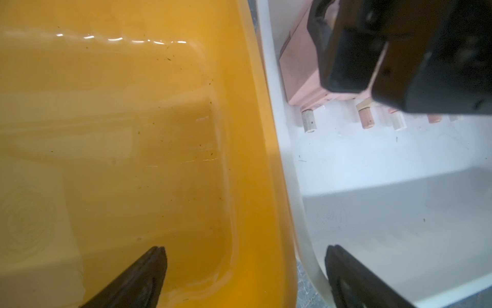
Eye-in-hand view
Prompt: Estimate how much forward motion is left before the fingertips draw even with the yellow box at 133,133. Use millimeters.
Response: 75 mm

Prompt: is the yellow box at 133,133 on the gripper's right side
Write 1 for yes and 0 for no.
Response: 0

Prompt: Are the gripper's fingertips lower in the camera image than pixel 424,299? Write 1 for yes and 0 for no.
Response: 0

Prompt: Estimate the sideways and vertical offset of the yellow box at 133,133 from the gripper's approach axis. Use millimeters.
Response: 94 mm left and 38 mm up

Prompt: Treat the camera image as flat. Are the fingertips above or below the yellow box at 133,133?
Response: below

